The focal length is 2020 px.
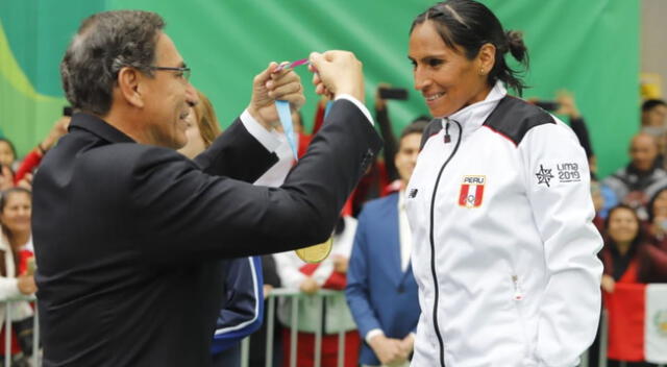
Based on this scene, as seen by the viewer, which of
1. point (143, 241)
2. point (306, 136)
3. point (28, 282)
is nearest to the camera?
point (143, 241)

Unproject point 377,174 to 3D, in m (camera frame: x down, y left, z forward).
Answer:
(-0.05, -0.26, 11.88)

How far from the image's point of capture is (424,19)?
238 inches

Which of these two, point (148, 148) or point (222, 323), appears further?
point (222, 323)

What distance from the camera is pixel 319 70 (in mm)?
4207

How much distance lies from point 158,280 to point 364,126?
1.66 ft

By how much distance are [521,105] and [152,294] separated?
7.04 ft

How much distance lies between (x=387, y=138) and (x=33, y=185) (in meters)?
7.52

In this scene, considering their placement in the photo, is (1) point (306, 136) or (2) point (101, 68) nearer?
(2) point (101, 68)

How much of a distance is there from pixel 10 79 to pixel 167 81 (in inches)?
343

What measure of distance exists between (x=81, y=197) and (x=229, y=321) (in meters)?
3.05

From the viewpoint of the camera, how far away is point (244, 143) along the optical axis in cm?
500

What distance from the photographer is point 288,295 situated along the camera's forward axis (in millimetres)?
10484

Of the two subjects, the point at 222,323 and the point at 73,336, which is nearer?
the point at 73,336

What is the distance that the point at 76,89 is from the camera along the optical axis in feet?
13.4

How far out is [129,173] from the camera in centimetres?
376

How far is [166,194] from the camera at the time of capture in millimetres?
3736

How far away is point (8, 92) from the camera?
12766 millimetres

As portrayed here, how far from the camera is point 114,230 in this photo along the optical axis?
383cm

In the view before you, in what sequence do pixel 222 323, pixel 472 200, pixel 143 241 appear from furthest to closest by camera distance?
pixel 222 323 > pixel 472 200 > pixel 143 241

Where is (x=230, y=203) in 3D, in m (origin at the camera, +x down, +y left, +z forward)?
(0.04, 0.19, 3.75)

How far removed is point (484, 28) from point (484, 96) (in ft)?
0.66

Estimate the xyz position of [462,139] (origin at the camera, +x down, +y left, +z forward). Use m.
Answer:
(-0.13, -0.38, 5.92)
